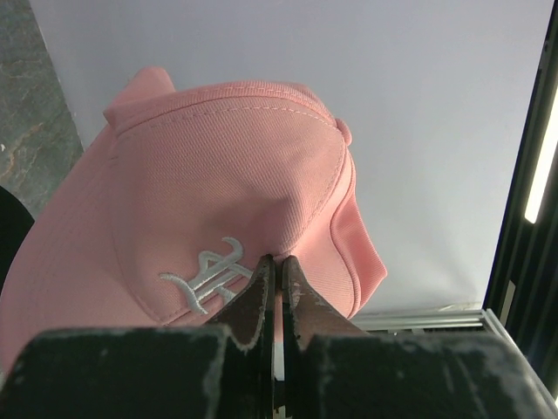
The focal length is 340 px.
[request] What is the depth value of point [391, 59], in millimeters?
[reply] 664 millimeters
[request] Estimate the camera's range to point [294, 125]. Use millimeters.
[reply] 140 millimeters
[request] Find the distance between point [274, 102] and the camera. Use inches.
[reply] 5.4 inches
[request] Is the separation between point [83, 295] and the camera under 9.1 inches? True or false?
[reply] True
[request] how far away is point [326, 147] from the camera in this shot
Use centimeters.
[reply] 14.7 centimeters
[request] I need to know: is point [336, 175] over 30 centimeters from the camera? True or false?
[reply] False
